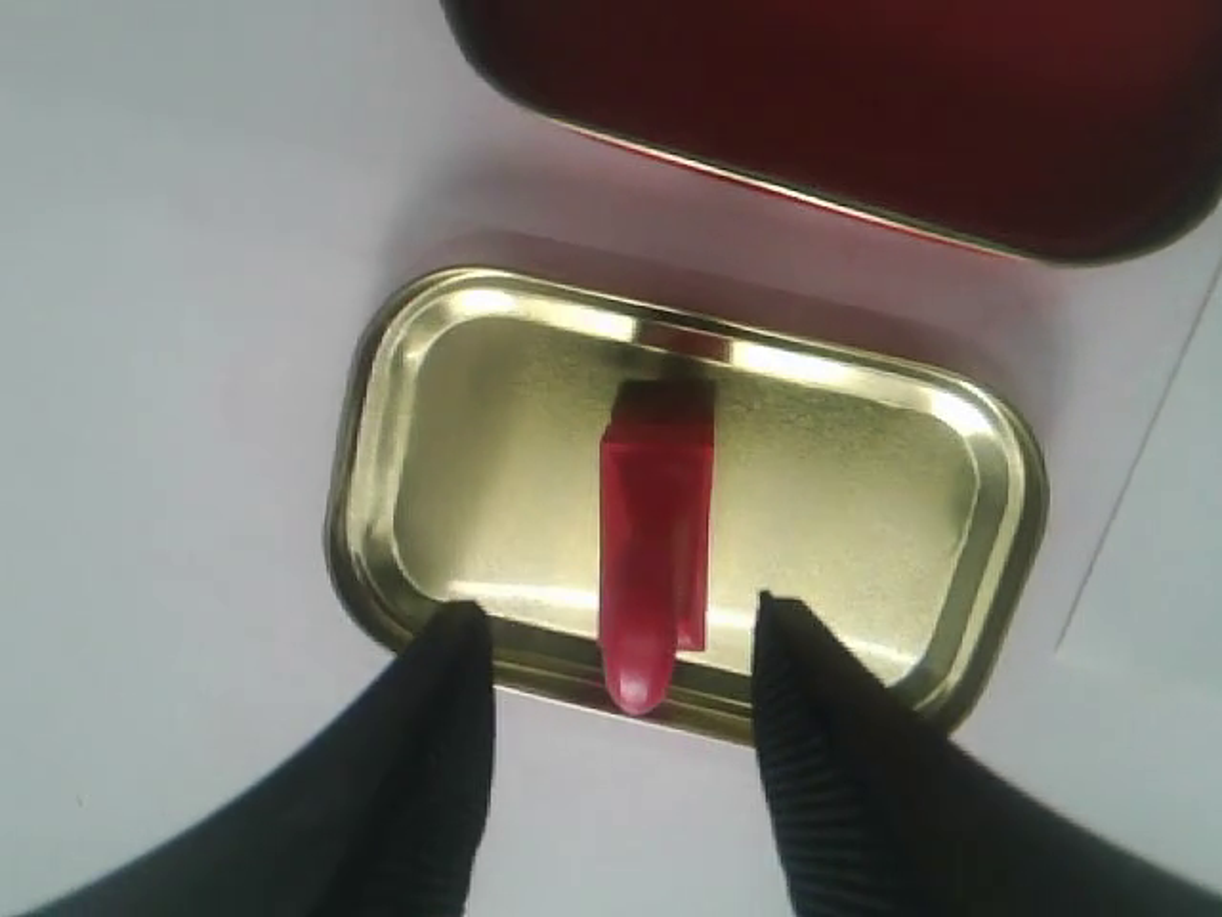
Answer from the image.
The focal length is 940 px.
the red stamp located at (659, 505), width about 19 millimetres
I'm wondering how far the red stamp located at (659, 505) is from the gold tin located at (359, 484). about 66 millimetres
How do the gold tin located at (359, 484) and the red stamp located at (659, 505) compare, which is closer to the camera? the red stamp
